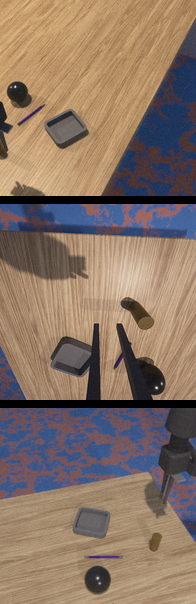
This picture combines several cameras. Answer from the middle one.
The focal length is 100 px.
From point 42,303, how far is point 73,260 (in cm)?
11.0

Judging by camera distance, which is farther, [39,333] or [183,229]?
[183,229]

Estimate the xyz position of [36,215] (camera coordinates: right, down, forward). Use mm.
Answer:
(-405, -569, 688)

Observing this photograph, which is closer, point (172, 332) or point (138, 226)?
point (172, 332)

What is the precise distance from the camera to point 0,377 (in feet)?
4.653

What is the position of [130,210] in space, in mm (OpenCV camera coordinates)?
(213, -598, 680)

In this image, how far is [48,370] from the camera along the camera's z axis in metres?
0.308

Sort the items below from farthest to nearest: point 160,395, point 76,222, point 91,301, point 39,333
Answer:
1. point 76,222
2. point 160,395
3. point 39,333
4. point 91,301

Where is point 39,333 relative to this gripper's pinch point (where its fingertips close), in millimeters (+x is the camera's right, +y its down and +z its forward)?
(-149, 54, 149)

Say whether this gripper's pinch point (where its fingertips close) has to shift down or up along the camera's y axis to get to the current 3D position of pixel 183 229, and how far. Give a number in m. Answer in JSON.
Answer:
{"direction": "up", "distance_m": 0.526}

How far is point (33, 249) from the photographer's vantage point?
6.85 inches

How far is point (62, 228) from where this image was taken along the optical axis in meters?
0.718

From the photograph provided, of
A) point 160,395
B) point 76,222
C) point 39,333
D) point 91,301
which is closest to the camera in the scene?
point 91,301

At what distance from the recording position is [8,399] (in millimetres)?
1661

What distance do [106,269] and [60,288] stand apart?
9.5cm

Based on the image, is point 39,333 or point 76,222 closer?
point 39,333

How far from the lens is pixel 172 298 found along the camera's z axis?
8.42 inches

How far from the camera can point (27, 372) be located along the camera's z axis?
310 millimetres

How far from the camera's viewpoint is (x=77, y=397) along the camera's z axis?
1.224 ft

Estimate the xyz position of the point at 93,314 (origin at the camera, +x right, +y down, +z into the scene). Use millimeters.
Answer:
(-10, 26, 228)

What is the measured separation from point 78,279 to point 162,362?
323mm

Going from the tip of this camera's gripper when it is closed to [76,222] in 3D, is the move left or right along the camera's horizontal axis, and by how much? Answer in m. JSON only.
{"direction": "left", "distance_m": 0.152}

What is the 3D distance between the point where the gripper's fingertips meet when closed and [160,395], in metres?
0.464

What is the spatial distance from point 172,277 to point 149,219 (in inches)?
29.36

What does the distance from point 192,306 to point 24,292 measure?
34.7 centimetres

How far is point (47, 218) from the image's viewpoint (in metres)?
0.694

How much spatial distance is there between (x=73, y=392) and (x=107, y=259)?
435mm
